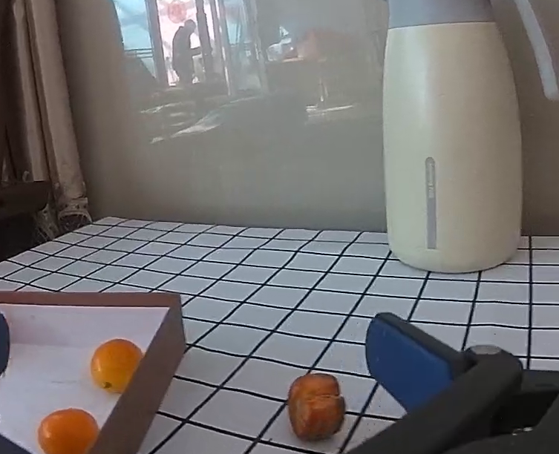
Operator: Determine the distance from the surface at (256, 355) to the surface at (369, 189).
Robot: Around 307 mm.
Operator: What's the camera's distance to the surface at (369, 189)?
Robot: Around 634 mm.
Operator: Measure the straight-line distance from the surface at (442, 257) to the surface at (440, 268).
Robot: Around 12 mm.
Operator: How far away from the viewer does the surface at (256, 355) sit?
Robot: Around 384 mm.
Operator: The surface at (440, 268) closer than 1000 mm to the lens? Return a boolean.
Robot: True
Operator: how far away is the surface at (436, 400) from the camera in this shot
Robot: Around 77 mm.
